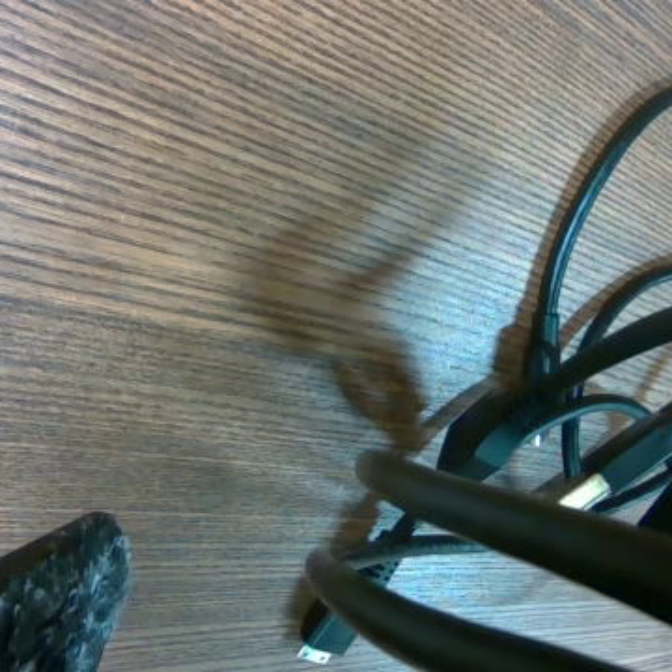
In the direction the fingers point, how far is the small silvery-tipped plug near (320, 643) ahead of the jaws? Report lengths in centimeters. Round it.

5 centimeters

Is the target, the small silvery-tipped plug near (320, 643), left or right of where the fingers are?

left

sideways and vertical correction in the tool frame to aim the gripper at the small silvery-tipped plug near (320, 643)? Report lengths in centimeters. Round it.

3 centimeters left, 8 centimeters down

